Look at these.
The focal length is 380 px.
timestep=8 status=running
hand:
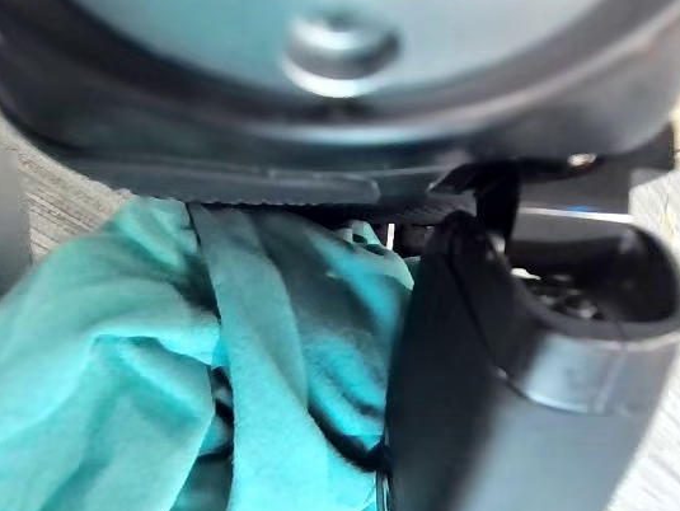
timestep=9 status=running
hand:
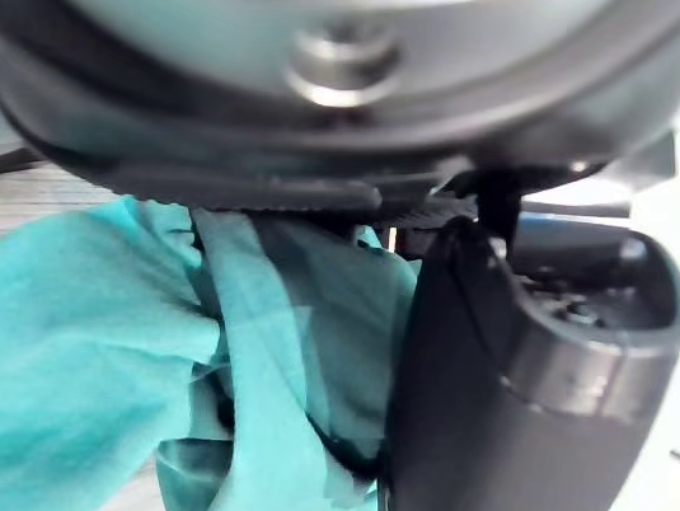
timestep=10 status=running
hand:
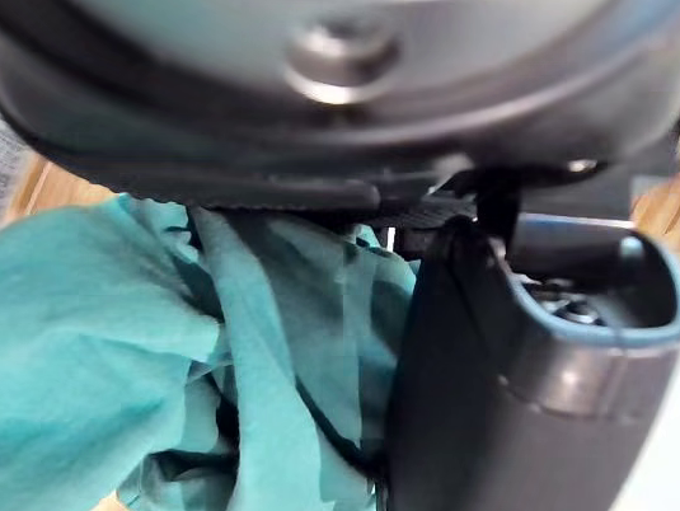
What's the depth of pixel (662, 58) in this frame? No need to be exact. 0.04 meters
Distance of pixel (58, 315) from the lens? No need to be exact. 0.06 meters
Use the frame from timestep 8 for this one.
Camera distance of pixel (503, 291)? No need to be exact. 0.05 meters
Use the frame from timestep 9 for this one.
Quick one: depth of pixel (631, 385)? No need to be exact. 0.04 meters
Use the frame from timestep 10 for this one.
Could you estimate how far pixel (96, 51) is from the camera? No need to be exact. 0.04 meters
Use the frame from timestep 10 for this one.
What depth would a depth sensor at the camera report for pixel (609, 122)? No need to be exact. 0.05 meters
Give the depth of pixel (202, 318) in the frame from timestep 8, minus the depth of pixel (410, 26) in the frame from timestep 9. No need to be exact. 0.03 meters
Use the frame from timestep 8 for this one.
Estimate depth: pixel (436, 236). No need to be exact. 0.07 meters
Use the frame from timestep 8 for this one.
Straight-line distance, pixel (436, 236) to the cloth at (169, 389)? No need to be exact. 0.06 meters
